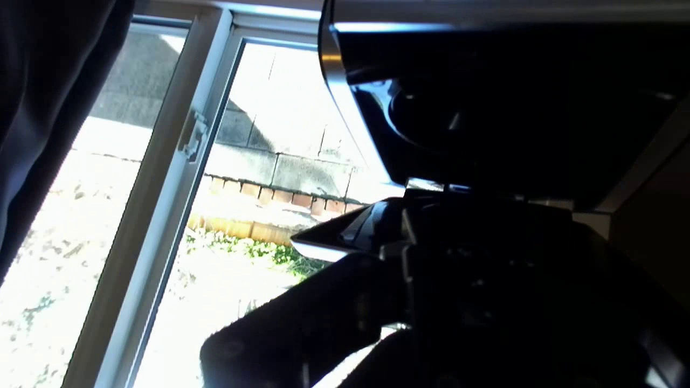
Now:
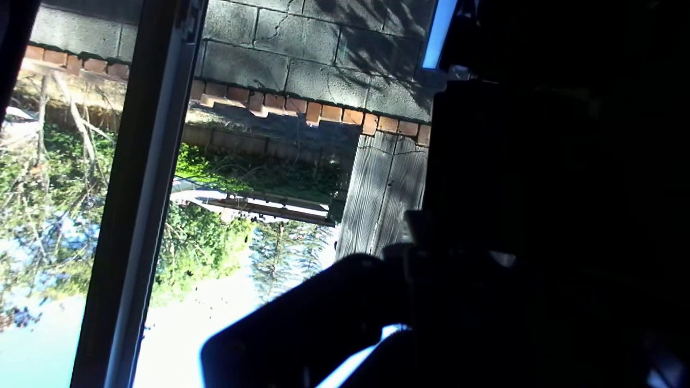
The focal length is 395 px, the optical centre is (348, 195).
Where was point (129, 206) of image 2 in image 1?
[110, 314]
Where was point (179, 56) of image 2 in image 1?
[183, 173]
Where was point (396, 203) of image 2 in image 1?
hidden
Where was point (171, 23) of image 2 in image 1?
[175, 146]
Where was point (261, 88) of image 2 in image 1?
[323, 194]
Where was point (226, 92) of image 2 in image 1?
[291, 199]
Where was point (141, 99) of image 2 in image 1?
[138, 213]
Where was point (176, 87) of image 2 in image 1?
[177, 200]
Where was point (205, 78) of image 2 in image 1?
[274, 186]
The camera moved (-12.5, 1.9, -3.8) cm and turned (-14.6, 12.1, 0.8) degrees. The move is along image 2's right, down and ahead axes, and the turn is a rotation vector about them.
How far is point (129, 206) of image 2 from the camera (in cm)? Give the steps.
In image 1: (110, 314)
Lens distortion: small
Without the rotation = (110, 314) rotated by (14.6, -12.1, -0.8) degrees = (-5, 225)
Disparity in x = -5 − 129 = -134 px
Pixels from centre = -5 − 348 = -353 px
Depth = (focal length × move right − pixels from centre × move ahead) / disparity = (395 × (-12.5) − (-353) × (-3.8)) / (-134) = (-4937.5 − 1341.4) / (-134) = -6278.9 / (-134) = 46.9 cm
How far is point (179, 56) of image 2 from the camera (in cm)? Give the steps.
In image 1: (183, 173)
Lens distortion: small
Without the rotation = (183, 173) rotated by (14.6, -12.1, -0.8) degrees = (60, 62)
Disparity in x = 60 − 179 = -119 px
Pixels from centre = 60 − 348 = -288 px
Depth = (focal length × move right − pixels from centre × move ahead) / disparity = (395 × (-12.5) − (-288) × (-3.8)) / (-119) = (-4937.5 − 1094.4) / (-119) = -6031.9 / (-119) = 50.7 cm
